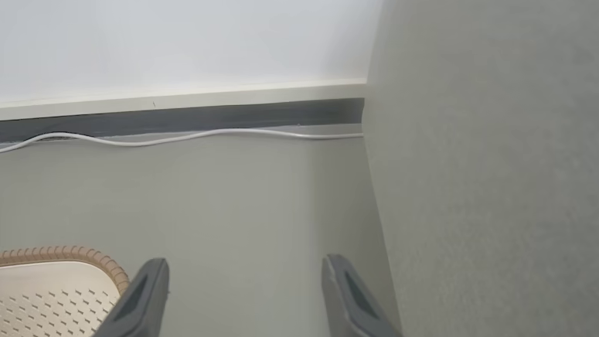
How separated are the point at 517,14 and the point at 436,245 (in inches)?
4.57

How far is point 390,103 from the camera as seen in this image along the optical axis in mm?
340

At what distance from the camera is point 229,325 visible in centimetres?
39.1

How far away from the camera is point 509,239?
0.160 meters

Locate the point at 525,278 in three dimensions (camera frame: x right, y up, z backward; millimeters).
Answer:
(82, -41, -148)

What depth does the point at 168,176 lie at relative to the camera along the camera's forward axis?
57.0 cm

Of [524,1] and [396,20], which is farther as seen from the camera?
[396,20]

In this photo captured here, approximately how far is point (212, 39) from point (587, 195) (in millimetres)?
515

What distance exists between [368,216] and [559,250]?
37.8cm

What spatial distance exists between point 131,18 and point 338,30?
11.16 inches

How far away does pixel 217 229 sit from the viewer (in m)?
0.492

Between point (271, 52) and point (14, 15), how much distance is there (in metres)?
0.364

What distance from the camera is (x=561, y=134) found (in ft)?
0.484

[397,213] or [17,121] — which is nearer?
[397,213]

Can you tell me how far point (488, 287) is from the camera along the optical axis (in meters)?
0.169

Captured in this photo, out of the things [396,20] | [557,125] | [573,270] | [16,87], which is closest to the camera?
[573,270]

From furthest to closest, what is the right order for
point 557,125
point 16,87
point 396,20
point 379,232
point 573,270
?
point 16,87 → point 379,232 → point 396,20 → point 557,125 → point 573,270

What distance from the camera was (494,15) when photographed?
20.3 cm

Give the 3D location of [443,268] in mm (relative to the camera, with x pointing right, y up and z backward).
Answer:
(77, -54, -215)

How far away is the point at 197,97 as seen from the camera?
1.998ft

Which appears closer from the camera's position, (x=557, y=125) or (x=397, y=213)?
(x=557, y=125)

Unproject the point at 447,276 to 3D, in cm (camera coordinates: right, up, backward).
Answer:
(7.7, -5.7, -20.9)

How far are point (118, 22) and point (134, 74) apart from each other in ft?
0.262
